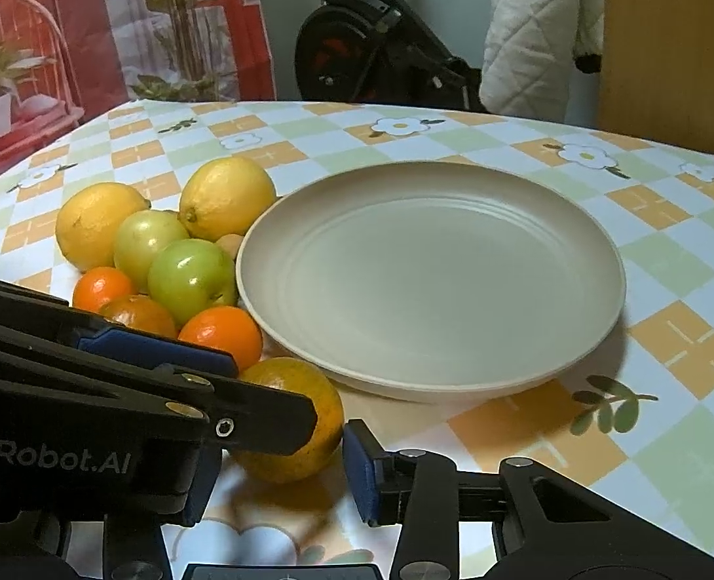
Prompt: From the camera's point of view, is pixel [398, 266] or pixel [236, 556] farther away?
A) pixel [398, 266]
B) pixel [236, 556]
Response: A)

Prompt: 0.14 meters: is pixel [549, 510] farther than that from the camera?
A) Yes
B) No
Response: B)

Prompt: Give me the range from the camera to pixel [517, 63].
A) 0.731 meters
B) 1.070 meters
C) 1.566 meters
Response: A)

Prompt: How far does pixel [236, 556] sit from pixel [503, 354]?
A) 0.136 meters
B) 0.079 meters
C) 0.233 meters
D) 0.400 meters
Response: A)

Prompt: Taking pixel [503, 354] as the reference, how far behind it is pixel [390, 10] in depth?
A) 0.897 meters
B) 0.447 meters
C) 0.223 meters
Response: A)

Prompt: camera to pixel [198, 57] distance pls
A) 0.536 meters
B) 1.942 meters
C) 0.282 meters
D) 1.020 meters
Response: D)

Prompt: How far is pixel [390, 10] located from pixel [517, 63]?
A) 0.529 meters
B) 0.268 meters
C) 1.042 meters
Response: A)

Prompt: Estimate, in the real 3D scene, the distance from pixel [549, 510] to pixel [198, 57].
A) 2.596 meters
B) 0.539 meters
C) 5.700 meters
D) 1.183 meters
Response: D)

